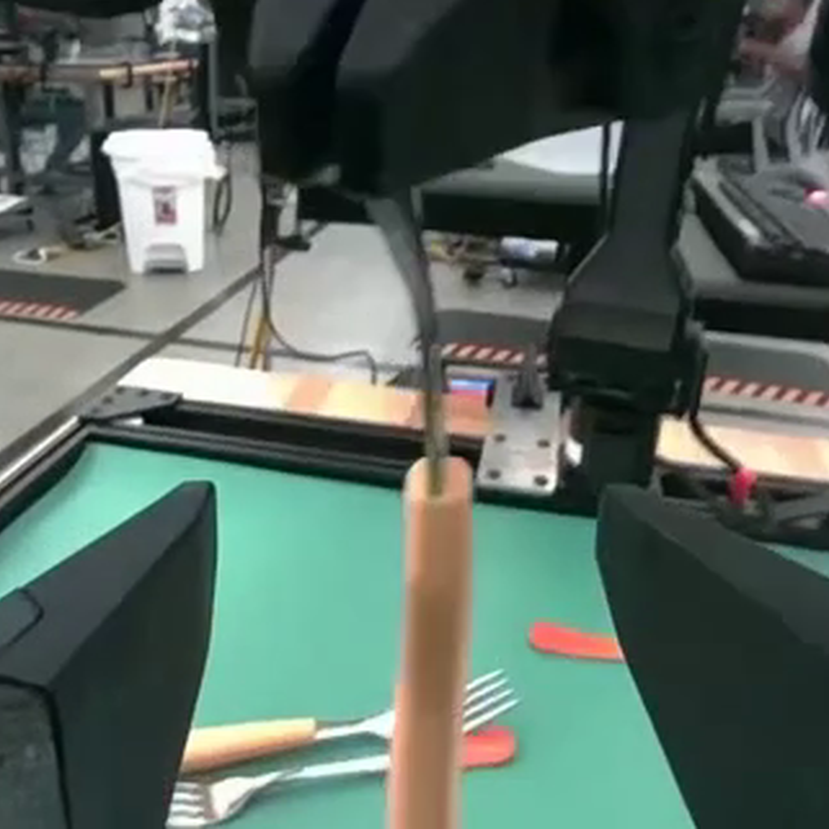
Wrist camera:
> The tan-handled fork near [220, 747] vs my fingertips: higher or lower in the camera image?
In the camera image, the tan-handled fork near [220, 747] appears lower than the fingertips.
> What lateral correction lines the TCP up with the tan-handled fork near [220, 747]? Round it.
Roughly 6 cm left for the tan-handled fork near [220, 747].
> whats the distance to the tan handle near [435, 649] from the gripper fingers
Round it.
Something like 2 cm.
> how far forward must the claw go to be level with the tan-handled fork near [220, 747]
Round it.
About 18 cm along the axis.
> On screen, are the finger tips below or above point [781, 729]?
In the photo, the finger tips are above point [781, 729].
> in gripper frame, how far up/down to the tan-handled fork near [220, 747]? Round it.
The gripper's vertical error to the tan-handled fork near [220, 747], expressed in its own frame, is 22 cm down.
